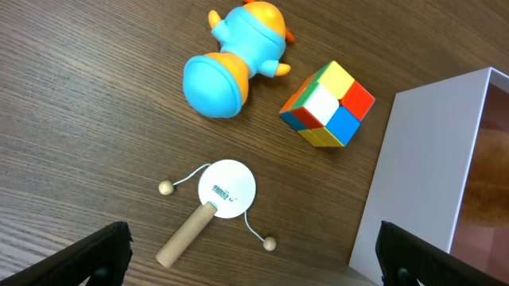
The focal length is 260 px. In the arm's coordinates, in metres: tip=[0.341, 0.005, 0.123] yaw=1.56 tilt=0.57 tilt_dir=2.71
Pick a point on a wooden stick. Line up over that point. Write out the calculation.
Wooden stick: at (202, 215)
Going straight down, the gripper lands at: (215, 192)
Offset right in the picture ≈ -0.011 m
Offset up in the picture ≈ -0.019 m
Picture right, in the arm's axes = (cos(yaw), sin(yaw)) = (cos(1.56), sin(1.56)) = (0.011, 1.000)
Picture up, in the arm's axes = (-sin(yaw), cos(yaw)) = (-1.000, 0.011)
Move = offset right · picture right + offset up · picture up = -0.011 · (0.011, 1.000) + (-0.019) · (-1.000, 0.011) = (0.019, -0.011) m
Goal = tip + move = (0.341, 0.005) + (0.019, -0.011) = (0.360, -0.006) m
Length of the move = √(0.019² + (-0.011)²) = 0.022 m
Already lined up (within 0.02 m)? 0.022 ≥ 0.02, so no
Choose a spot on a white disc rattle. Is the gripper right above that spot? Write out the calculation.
White disc rattle: at (227, 185)
Going straight down, the gripper lands at: (215, 192)
Offset right in the picture ≈ 0.010 m
Offset up in the picture ≈ 0.005 m
Picture right, in the arm's axes = (cos(yaw), sin(yaw)) = (cos(1.56), sin(1.56)) = (0.011, 1.000)
Picture up, in the arm's axes = (-sin(yaw), cos(yaw)) = (-1.000, 0.011)
Move = offset right · picture right + offset up · picture up = 0.010 · (0.011, 1.000) + 0.005 · (-1.000, 0.011) = (-0.005, 0.010) m
Goal = tip + move = (0.341, 0.005) + (-0.005, 0.010) = (0.336, 0.015) m
Length of the move = √((-0.005)² + 0.010²) = 0.011 m
Lined up (within 0.02 m)? 0.011 < 0.02, so yes
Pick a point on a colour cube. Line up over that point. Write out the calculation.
Colour cube: at (324, 111)
Going straight down, the gripper lands at: (215, 192)
Offset right in the picture ≈ 0.078 m
Offset up in the picture ≈ 0.066 m
Picture right, in the arm's axes = (cos(yaw), sin(yaw)) = (cos(1.56), sin(1.56)) = (0.011, 1.000)
Picture up, in the arm's axes = (-sin(yaw), cos(yaw)) = (-1.000, 0.011)
Move = offset right · picture right + offset up · picture up = 0.078 · (0.011, 1.000) + 0.066 · (-1.000, 0.011) = (-0.065, 0.079) m
Goal = tip + move = (0.341, 0.005) + (-0.065, 0.079) = (0.276, 0.084) m
Length of the move = √((-0.065)² + 0.079²) = 0.102 m
Already lined up (within 0.02 m)? 0.102 ≥ 0.02, so no
